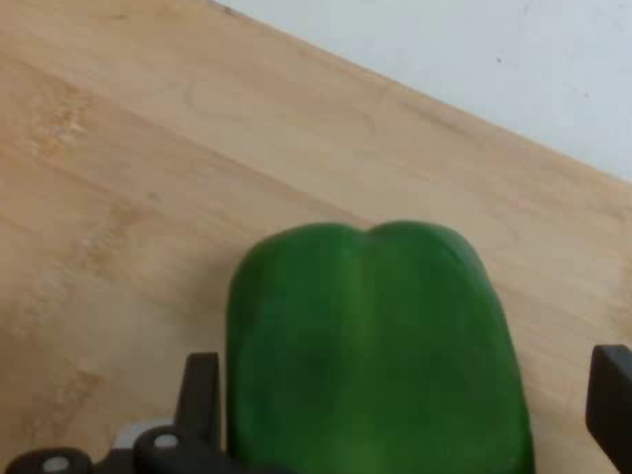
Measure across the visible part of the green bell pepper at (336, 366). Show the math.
Actual size ≈ 6.1 cm
Endpoints: (227, 370), (518, 361)
Apparent size = √((518 - 227)² + (370 - 361)²) = 291 px
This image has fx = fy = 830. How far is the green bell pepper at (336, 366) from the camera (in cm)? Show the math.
Distance from the camera = focal length × actual size / apparent size = 830 × 6.1 / 291 = 17.4 cm
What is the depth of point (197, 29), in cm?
25.6
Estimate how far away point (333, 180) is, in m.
0.24
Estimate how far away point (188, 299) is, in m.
0.23
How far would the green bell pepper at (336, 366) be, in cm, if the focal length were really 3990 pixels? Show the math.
Distance from the camera = focal length × actual size / apparent size = 3990 × 6.1 / 291 = 83.6 cm
